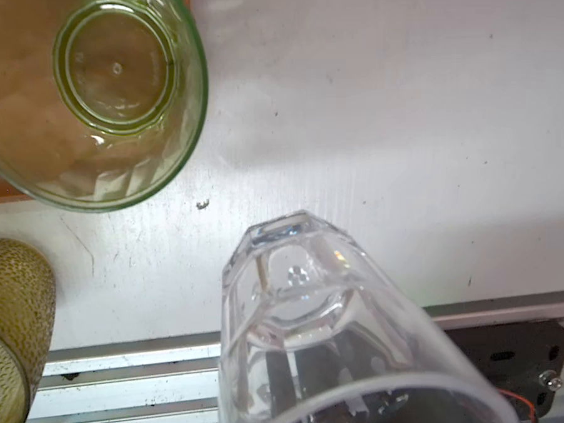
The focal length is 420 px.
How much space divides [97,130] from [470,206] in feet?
0.670

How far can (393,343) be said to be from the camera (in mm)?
112

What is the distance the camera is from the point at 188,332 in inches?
9.56

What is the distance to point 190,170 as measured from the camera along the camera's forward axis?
212 mm

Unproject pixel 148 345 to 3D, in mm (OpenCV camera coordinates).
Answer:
(-81, 76, 242)

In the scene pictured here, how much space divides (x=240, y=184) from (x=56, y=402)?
0.561 ft

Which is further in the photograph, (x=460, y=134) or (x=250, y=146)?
(x=460, y=134)

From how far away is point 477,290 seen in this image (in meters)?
0.287

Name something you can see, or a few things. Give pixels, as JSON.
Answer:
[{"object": "bright green glass", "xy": [78, 69]}, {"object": "clear faceted glass", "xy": [328, 316]}]

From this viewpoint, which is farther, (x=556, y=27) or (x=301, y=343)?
(x=556, y=27)

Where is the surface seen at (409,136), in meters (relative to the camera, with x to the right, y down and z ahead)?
(0.064, -0.036, 0.232)

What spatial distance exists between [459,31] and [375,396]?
0.166 metres

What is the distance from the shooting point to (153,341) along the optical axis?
242mm

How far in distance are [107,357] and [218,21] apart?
0.607 ft

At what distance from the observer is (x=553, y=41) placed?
0.762 feet

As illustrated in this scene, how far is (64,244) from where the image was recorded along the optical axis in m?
0.209

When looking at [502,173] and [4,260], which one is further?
[502,173]

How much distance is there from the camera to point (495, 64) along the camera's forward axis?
22.9 centimetres
